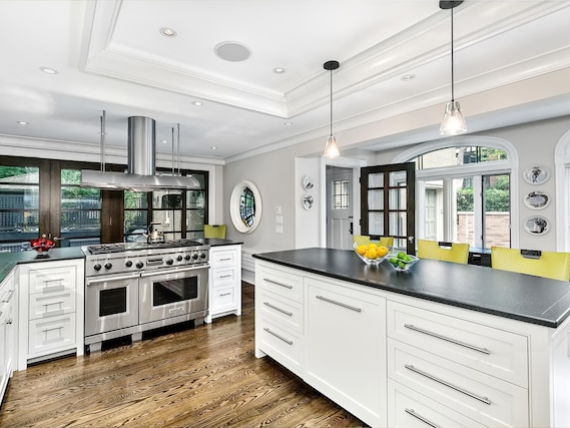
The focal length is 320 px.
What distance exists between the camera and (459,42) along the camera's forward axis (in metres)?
2.11

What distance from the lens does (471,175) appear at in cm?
472

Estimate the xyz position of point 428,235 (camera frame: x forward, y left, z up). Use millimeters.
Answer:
(5314, -2369, -348)

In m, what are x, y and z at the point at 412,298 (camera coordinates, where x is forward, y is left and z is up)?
(1.65, -0.65, -0.43)

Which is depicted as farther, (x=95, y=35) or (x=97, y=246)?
(x=97, y=246)

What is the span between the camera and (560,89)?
89.0 inches

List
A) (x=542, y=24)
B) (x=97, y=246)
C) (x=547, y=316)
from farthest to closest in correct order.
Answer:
(x=97, y=246), (x=542, y=24), (x=547, y=316)

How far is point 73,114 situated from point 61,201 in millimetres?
2133

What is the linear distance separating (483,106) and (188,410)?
3.22 metres

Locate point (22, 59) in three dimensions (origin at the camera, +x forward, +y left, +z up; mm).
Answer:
(2237, 1906, 1120)

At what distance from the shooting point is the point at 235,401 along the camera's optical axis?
2.20m

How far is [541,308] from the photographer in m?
1.35

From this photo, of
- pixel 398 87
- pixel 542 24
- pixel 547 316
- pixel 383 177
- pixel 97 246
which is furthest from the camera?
pixel 383 177

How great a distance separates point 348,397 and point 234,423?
0.73 m

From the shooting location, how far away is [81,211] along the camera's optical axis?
16.6 feet

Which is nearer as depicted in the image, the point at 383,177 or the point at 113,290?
the point at 113,290

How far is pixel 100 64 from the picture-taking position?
241cm

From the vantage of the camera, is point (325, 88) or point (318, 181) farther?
point (318, 181)

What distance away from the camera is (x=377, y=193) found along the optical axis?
197 inches

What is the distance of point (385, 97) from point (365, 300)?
2085 millimetres

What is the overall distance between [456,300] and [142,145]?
11.1 ft

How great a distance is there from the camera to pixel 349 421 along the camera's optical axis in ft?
6.56

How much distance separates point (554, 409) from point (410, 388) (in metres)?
0.57
